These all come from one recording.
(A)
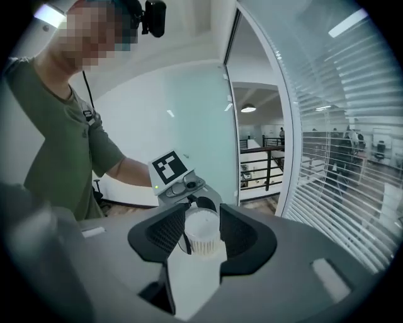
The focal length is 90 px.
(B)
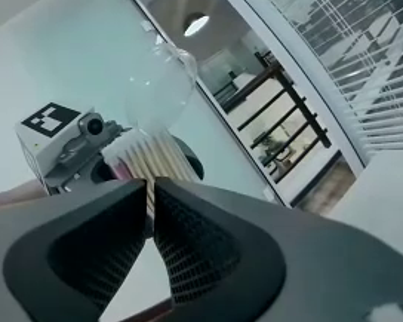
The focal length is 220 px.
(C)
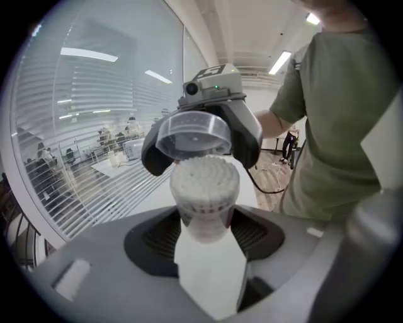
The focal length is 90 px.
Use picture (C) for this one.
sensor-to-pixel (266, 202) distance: 1255 mm.
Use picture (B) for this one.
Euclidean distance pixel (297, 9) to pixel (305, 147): 1802 mm.
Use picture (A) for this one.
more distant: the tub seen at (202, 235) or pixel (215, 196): Pixel (215, 196).
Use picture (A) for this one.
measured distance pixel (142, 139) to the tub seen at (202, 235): 1536 mm.
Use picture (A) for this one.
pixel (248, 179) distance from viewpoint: 1768 mm.
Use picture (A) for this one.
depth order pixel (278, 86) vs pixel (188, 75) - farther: Pixel (188, 75).
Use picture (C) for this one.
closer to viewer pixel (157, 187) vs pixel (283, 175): Pixel (157, 187).
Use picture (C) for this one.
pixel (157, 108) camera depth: 534 mm.
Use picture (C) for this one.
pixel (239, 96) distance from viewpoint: 107 mm.
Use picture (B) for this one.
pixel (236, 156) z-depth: 1534 mm.
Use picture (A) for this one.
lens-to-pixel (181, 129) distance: 1257 mm.
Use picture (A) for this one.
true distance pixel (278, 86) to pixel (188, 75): 1272 mm.
